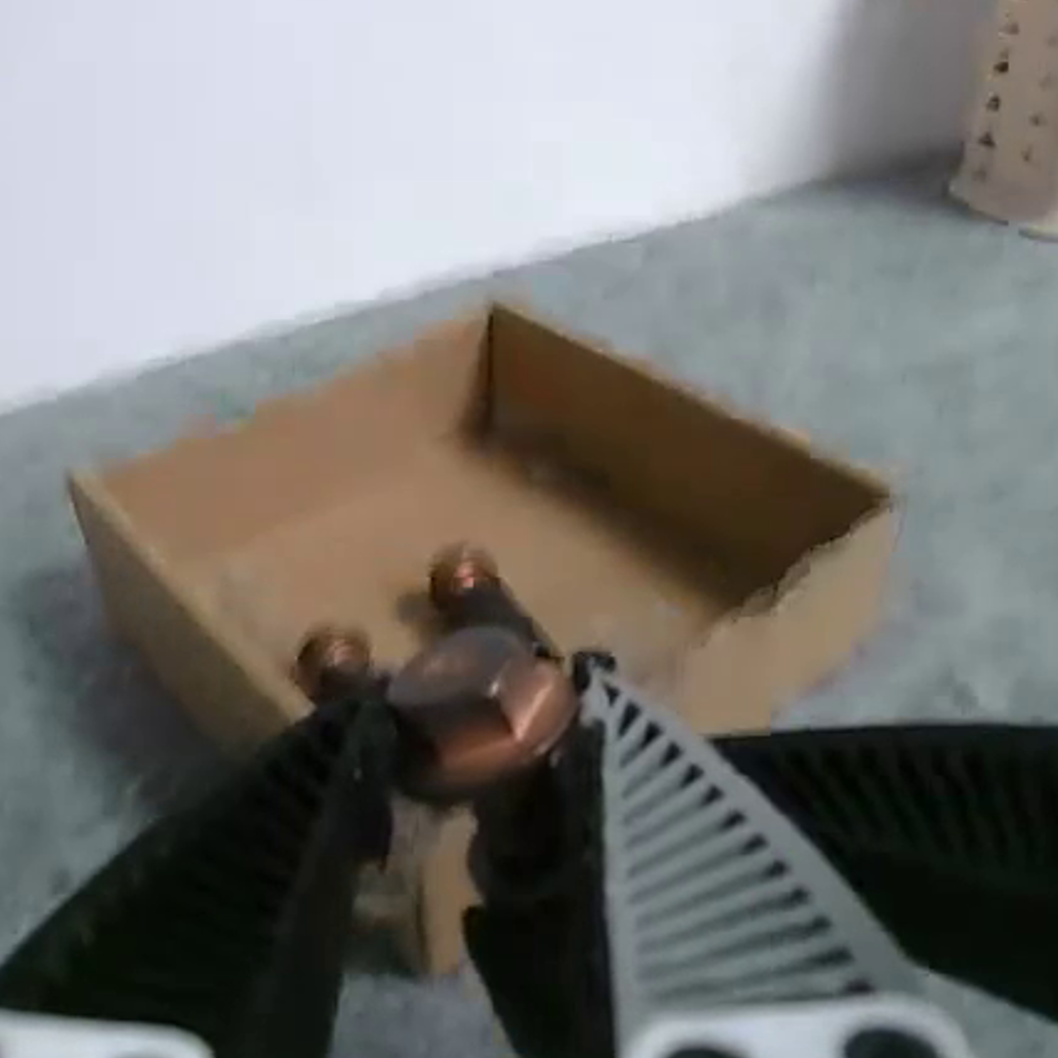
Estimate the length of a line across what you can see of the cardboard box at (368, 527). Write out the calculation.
True size ≈ 20.9 cm
Edges: (84, 537), (891, 509)
Size in the image = sqrt((891 - 84)^2 + (537 - 509)^2) = 807 px
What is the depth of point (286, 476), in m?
0.351
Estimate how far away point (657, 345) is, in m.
0.446
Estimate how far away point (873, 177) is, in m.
0.584
